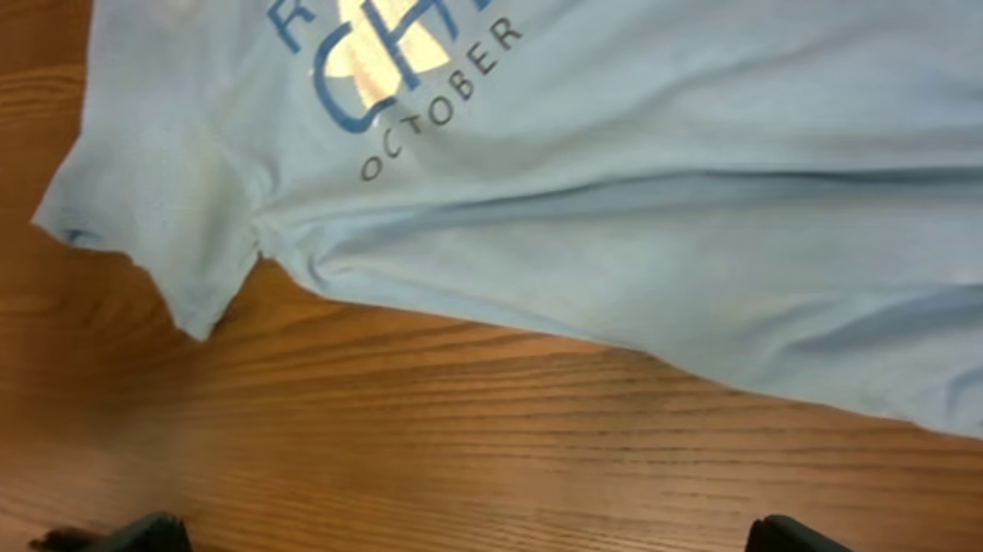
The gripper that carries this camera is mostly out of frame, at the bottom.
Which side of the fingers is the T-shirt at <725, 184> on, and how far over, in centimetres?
Around 11 centimetres to the right.
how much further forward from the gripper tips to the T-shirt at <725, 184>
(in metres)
0.20 metres forward.
